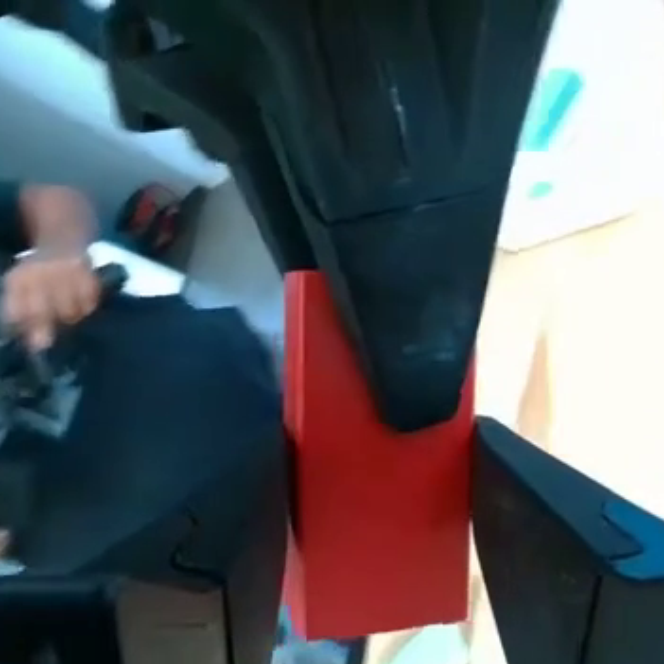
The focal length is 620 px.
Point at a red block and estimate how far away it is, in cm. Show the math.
Location: (379, 541)
Edge pixels: (296, 454), (470, 454)
Size in pixels = 470 − 296 = 174 px
True size ≈ 2.8 cm
Depth = focal length × true size / size in pixels = 620 × 2.8 / 174 = 10.0 cm
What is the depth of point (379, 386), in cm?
9.1
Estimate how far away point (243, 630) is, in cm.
6.8
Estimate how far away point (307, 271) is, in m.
0.092
